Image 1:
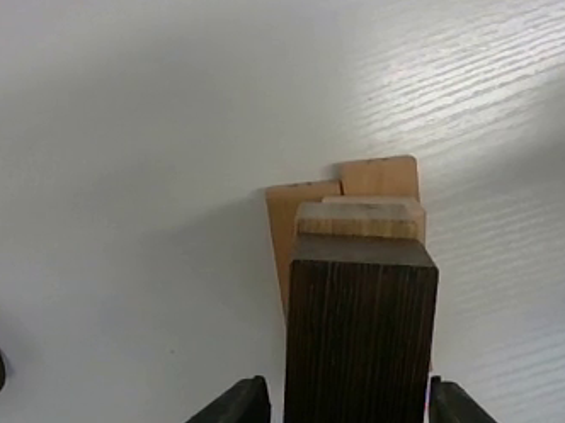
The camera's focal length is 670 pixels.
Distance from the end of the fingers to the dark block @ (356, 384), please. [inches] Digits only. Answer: 0.4
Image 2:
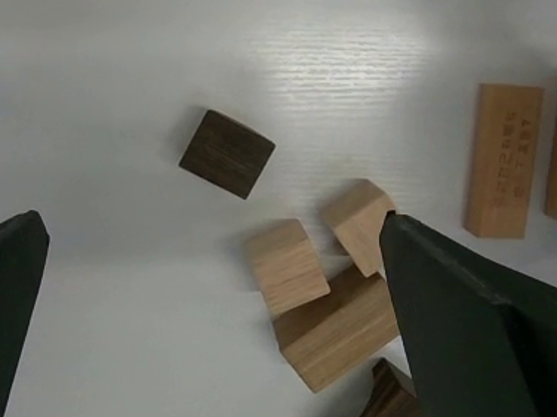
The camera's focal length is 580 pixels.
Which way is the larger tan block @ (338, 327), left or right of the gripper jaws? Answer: right
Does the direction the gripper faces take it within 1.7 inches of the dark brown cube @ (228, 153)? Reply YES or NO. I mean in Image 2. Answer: NO
